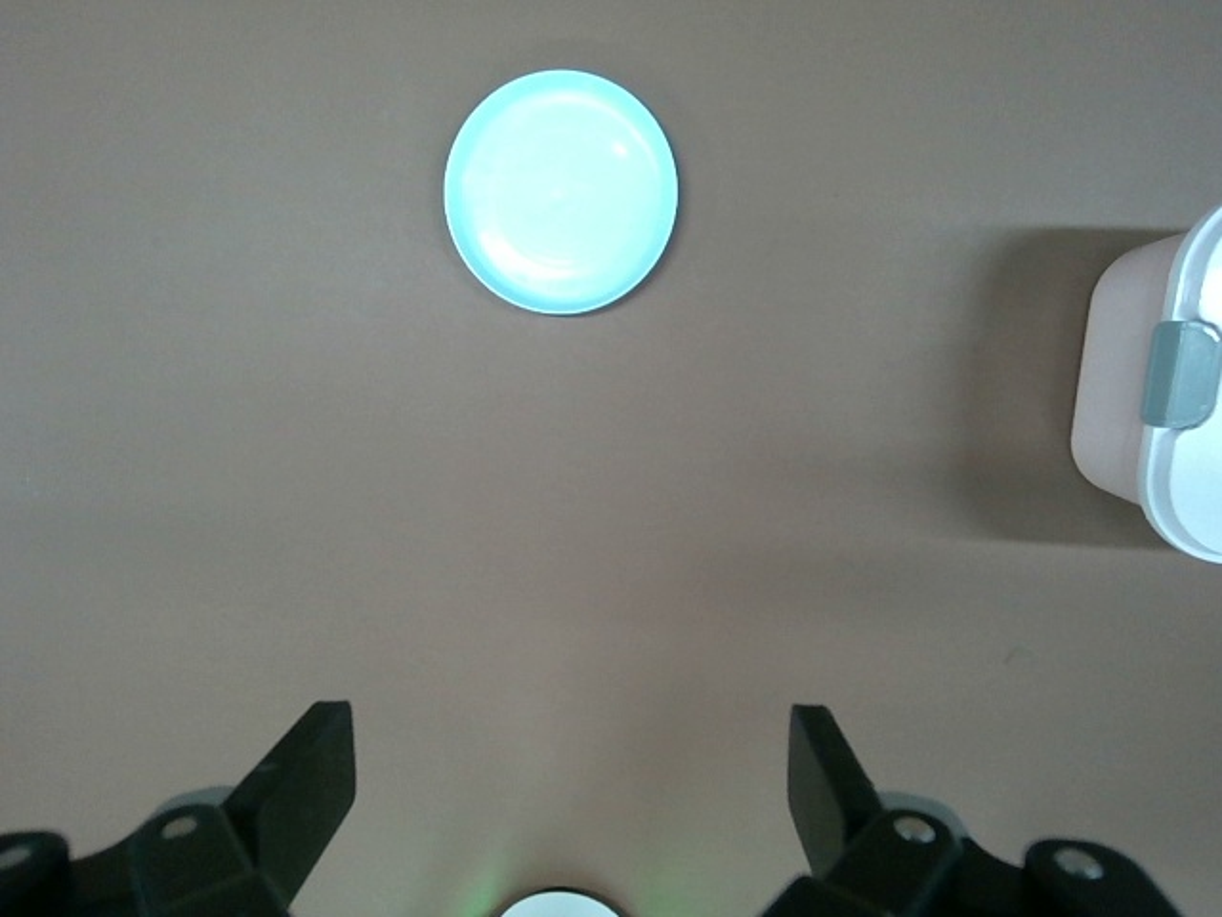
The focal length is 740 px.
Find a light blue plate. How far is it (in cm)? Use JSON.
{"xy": [562, 180], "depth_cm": 59.0}
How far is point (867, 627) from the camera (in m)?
0.647
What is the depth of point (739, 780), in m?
0.676
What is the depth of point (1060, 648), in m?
0.643
